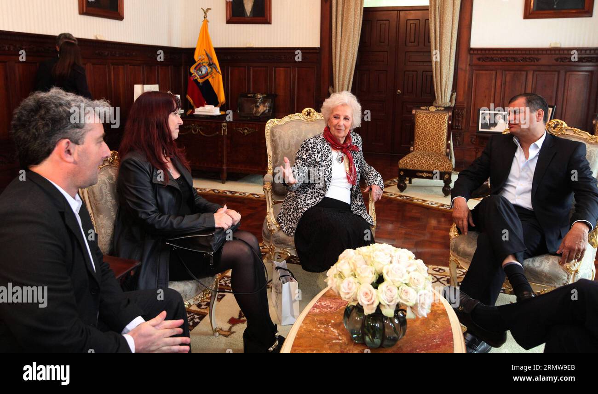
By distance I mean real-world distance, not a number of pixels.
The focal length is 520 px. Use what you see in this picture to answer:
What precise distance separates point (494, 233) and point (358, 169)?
1097 mm

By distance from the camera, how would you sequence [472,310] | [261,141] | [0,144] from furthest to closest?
[261,141]
[0,144]
[472,310]

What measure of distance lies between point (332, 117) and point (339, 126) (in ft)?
0.28

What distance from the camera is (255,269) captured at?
8.64ft

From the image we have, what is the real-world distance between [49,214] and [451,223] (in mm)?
4263

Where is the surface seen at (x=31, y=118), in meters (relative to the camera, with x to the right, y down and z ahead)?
(-0.85, -0.25, 1.65)

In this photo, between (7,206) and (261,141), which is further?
(261,141)

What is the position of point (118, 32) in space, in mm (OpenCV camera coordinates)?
(-2510, -2289, 7289)

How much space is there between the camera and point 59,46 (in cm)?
575

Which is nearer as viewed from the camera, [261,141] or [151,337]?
[151,337]

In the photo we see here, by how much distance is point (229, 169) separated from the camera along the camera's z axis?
6.99 m

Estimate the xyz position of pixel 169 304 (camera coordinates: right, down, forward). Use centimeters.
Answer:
(-54, 45, 218)

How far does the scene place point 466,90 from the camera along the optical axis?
7840mm

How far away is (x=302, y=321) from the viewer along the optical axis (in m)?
2.05

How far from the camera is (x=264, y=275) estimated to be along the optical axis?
2.70m

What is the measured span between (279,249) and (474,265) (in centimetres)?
125

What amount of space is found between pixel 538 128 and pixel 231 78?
6.47 metres

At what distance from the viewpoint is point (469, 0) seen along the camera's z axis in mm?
7492

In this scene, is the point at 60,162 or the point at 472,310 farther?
the point at 472,310

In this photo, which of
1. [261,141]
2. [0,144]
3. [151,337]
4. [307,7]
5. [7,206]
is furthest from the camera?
[307,7]

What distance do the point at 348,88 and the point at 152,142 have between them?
6.01 metres

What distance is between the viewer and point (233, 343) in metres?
2.79

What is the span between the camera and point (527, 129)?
3.10 m
